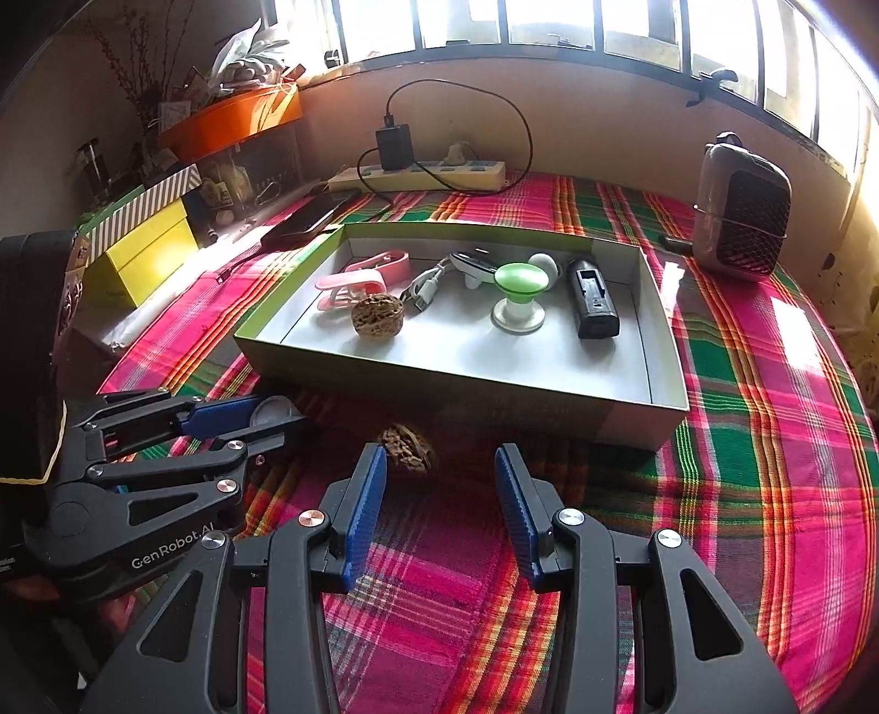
[request] depth check: moving the box @ (422, 370) to the white ball @ (541, 261), does it go closer to the camera or farther from it?
[reply] farther
[request] Using the white ball @ (541, 261) as the anchor, say whether the walnut @ (377, 318) is right or left of it in the image.
[reply] left
[request] Do you think the walnut @ (377, 318) is too wide for the gripper fingers if they open to 1.7 cm?
[reply] yes
[request] In this photo, which way must the walnut @ (377, 318) travel vertically to reach the power strip @ (474, 174): up or down?
[reply] up
[request] Does the power strip @ (474, 174) lie closer to the camera than the box @ (422, 370), or farther from it?
[reply] farther
[request] Compared with the power strip @ (474, 174), is the walnut @ (377, 318) closer to the camera or farther from it?
[reply] closer
[request] From the box @ (422, 370), is the white ball @ (541, 261) down or up in the frame?
[reply] up
